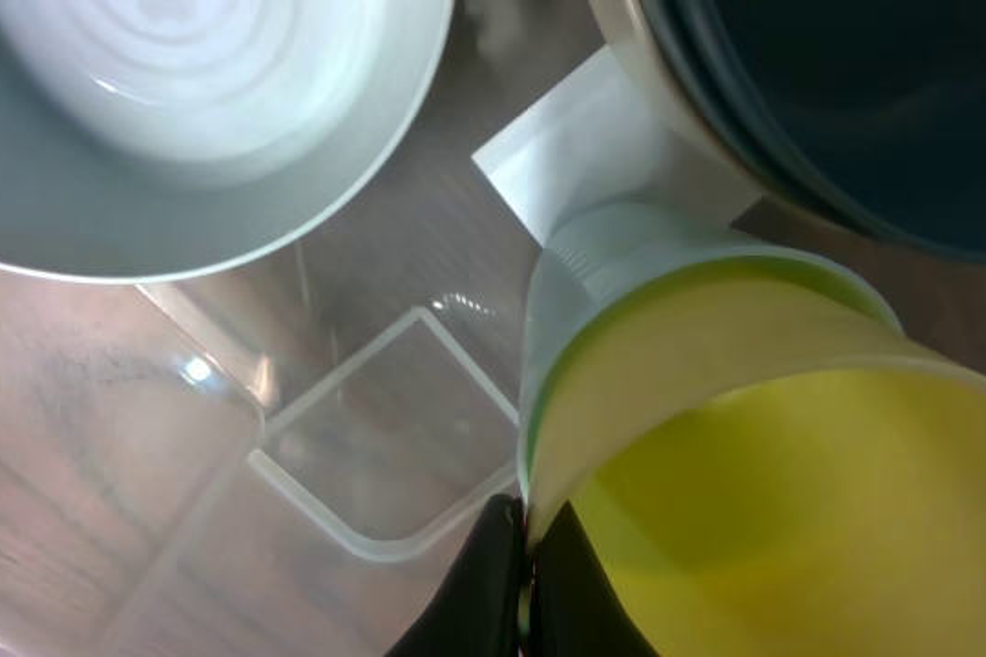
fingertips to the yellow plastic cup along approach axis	37 millimetres.
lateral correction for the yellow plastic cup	Right.
